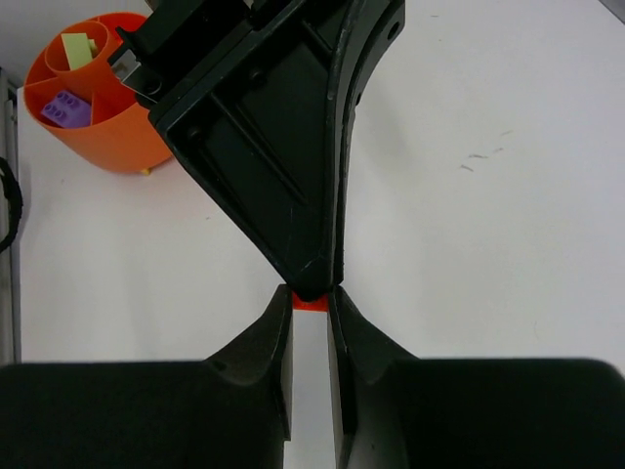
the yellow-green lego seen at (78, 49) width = 0.9 inches
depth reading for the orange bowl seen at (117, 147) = 14.3 inches
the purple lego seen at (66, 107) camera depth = 13.9 inches
